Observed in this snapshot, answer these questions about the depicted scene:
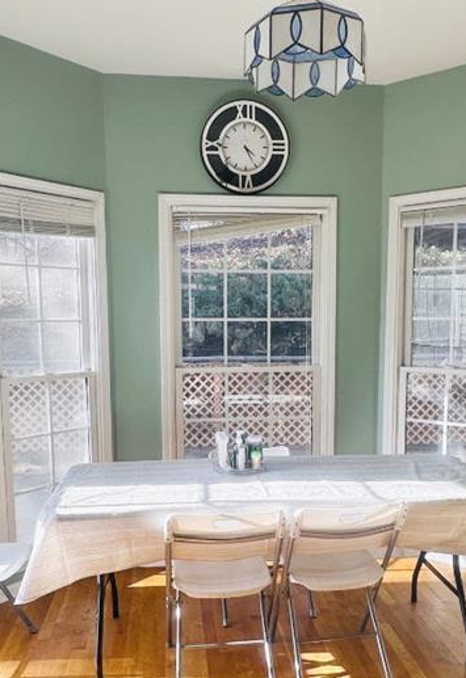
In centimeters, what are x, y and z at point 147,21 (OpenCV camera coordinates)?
(-47, -176, 343)

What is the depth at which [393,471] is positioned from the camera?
3.21 m

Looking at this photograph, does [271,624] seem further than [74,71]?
No

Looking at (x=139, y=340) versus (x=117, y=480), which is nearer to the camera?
(x=117, y=480)

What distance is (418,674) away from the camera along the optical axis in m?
2.89

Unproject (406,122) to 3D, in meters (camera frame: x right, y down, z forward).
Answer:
(1.19, -1.48, 4.20)

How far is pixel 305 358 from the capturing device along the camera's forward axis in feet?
14.6

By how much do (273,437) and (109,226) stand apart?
1889 millimetres

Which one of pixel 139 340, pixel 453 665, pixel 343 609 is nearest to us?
pixel 453 665

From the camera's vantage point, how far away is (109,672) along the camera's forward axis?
2.92 m

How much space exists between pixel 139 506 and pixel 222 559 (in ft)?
1.45

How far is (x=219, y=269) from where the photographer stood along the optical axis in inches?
170

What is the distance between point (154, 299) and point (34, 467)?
1351mm

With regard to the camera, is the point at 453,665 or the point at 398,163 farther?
the point at 398,163

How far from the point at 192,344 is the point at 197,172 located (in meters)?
1.18

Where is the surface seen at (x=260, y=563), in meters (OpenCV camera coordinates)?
(0.14, 1.11, 2.96)

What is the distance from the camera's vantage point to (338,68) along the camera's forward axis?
2.63 metres

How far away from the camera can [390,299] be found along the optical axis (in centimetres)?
429

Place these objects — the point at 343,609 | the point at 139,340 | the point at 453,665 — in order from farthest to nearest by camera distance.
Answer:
the point at 139,340 → the point at 343,609 → the point at 453,665

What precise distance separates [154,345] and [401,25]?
2474 millimetres

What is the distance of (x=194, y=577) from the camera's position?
281 centimetres

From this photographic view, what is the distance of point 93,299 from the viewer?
4.08 meters

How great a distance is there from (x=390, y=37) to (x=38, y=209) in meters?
2.34
